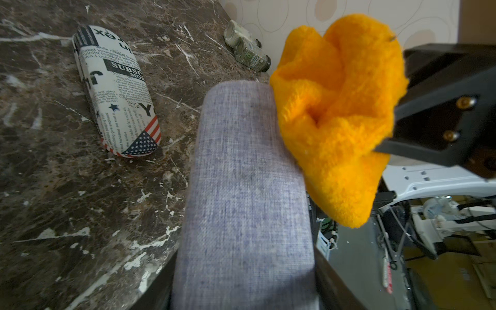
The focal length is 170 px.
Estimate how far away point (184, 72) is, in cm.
32.2
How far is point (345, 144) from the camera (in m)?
0.072
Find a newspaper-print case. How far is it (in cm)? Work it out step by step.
Location: (116, 89)
Opposite edges: (95, 26), (137, 156)
Span in the image = √((137 - 95)² + (156 - 26)²) = 137 px
Real span ≈ 16.0 cm
Distance = focal length × real span / span in the image = 170 × 16.0 / 137 = 19.9 cm
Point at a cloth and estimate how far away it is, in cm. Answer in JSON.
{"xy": [245, 265], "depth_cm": 6.6}
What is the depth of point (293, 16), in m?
0.528
